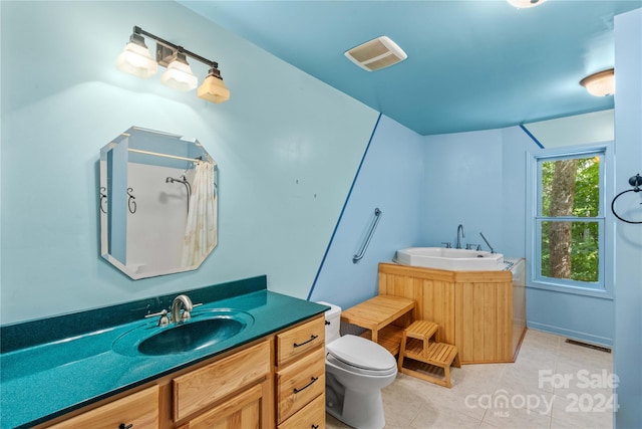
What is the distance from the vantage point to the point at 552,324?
351 centimetres

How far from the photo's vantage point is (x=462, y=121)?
3.52 metres

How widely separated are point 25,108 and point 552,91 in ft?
11.7

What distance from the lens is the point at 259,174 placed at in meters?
1.99

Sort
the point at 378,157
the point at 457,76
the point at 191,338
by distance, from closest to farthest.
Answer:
1. the point at 191,338
2. the point at 457,76
3. the point at 378,157

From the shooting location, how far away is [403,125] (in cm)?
372

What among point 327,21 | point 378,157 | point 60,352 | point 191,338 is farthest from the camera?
point 378,157

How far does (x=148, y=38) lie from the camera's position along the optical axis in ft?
4.76

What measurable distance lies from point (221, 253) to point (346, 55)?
153cm

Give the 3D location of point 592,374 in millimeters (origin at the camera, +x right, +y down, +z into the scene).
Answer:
(2376, 1396, 2641)

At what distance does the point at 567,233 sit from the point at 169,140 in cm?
419

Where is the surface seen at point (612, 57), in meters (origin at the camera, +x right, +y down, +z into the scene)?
(2.00, -1.07, 2.07)

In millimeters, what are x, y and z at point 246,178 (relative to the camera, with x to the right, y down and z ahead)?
(-475, -229, 1916)

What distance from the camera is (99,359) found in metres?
1.05

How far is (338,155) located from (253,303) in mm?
1516

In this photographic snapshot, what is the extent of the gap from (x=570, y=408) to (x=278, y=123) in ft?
9.63

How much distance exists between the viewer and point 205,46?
66.0 inches

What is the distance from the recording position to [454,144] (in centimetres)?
405

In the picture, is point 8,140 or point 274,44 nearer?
point 8,140

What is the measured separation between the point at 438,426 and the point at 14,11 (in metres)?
3.00

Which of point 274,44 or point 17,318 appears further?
point 274,44

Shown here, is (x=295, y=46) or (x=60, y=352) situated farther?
(x=295, y=46)

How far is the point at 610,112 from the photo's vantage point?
317 cm
